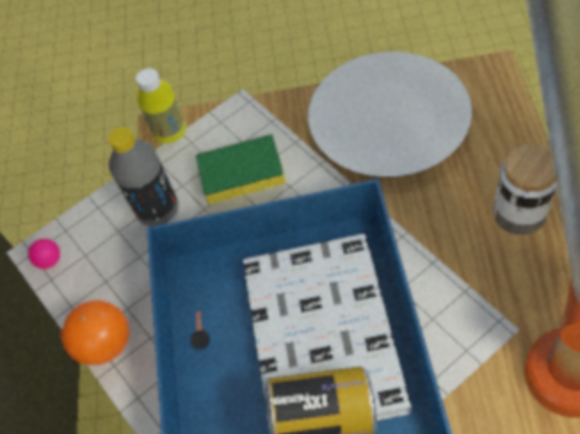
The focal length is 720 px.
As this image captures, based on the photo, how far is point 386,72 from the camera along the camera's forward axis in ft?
3.57

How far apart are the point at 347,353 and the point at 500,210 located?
0.27 meters

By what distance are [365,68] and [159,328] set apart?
512mm

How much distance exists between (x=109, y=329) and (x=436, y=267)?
0.41m

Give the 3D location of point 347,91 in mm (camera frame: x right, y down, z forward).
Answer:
(87, -188, 1080)

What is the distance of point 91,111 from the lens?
207.1cm

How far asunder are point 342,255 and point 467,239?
0.17m

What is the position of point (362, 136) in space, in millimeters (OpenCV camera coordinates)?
(104, -117, 1036)

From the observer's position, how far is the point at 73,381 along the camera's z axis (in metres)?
1.59

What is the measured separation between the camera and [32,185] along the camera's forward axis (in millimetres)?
1949

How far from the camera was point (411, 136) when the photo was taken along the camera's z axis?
3.363ft

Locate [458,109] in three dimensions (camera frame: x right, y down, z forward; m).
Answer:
(0.240, -0.153, 1.026)

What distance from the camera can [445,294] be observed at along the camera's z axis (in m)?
0.89

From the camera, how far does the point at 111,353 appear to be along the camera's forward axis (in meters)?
0.86

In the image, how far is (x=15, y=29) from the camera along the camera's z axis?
7.572ft

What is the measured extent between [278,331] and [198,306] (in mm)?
125

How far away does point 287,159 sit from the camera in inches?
40.72
